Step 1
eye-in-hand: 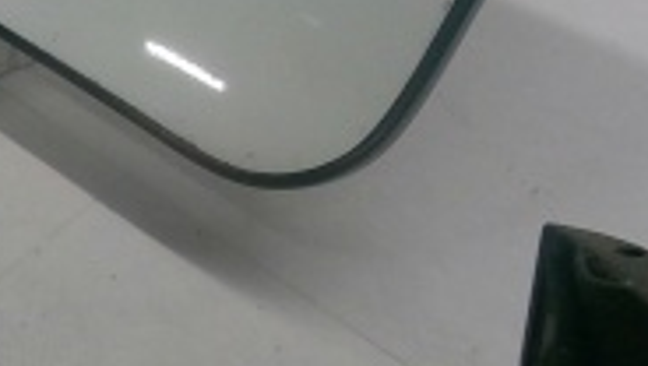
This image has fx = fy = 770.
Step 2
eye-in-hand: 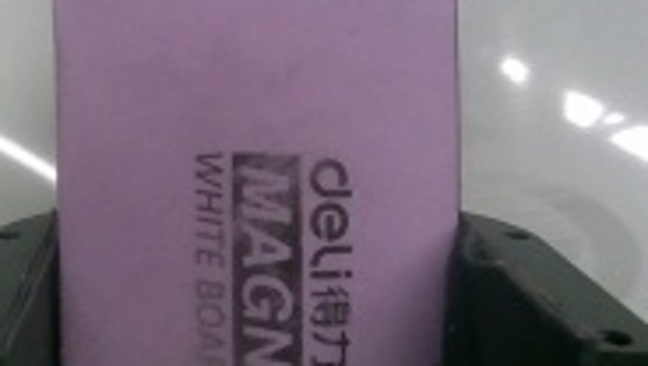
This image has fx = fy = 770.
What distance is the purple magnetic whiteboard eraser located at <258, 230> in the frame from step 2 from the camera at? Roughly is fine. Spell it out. eighty-four millimetres
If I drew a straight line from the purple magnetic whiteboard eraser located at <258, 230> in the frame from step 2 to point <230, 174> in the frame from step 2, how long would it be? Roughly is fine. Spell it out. seven millimetres
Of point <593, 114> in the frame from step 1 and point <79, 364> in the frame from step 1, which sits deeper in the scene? point <593, 114> in the frame from step 1
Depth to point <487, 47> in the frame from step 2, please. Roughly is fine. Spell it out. one hundred twenty-six millimetres
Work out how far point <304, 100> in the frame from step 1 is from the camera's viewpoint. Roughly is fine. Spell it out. one hundred fifty-seven millimetres
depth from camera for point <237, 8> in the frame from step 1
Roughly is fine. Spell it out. one hundred sixty-one millimetres
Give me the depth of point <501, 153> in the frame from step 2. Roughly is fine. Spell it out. one hundred twenty-six millimetres
